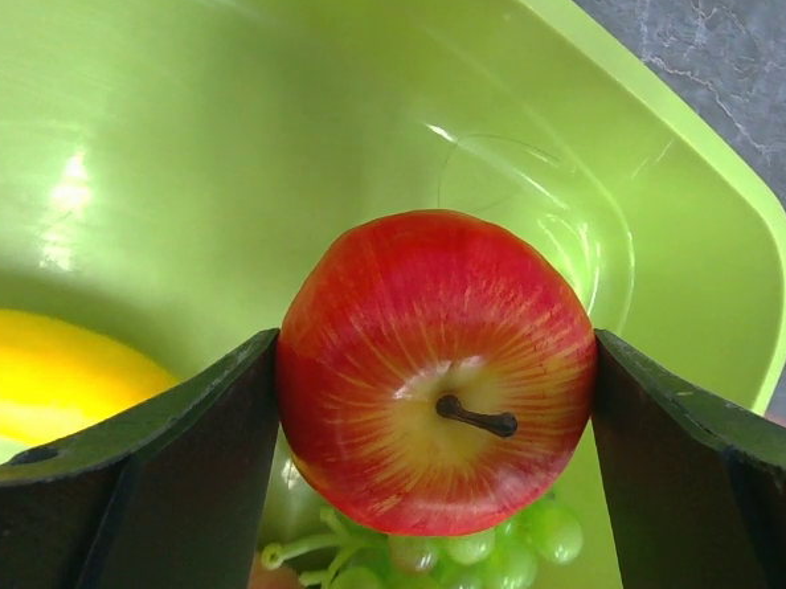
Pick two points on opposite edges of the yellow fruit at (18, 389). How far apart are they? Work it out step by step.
True span ≈ 3.3 cm
Edges: (11, 439), (29, 314)
Span in pixels = √((29 - 11)² + (439 - 314)²) = 126 px
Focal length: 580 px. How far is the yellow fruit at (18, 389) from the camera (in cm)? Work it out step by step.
Distance = focal length · true span / span in pixels = 580 · 3.3 / 126 = 15.2 cm
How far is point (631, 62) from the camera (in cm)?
14.5
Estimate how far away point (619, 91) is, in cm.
14.9
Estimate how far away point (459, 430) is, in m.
0.119
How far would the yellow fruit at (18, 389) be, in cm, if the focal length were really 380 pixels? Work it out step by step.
Distance = focal length · true span / span in pixels = 380 · 3.3 / 126 = 10.0 cm
